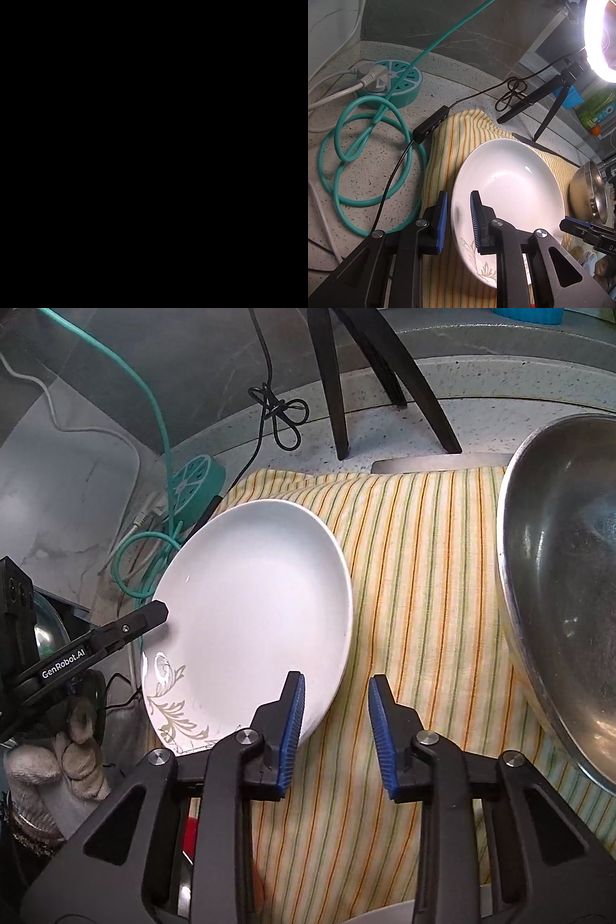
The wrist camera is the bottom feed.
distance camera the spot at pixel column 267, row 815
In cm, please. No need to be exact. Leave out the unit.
15

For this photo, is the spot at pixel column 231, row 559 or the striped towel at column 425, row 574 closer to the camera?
striped towel at column 425, row 574

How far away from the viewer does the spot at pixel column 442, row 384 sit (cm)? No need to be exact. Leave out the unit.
20

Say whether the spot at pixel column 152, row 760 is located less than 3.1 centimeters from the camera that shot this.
no

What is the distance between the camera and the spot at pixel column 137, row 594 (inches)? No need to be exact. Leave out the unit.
12

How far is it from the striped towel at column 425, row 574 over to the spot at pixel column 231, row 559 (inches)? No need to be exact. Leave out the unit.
5

